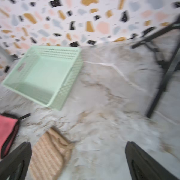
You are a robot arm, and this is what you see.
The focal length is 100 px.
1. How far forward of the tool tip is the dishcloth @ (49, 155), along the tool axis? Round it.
14 centimetres
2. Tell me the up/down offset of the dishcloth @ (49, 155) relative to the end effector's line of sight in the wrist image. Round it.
24 centimetres down
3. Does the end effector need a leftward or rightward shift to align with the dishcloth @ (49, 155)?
Left
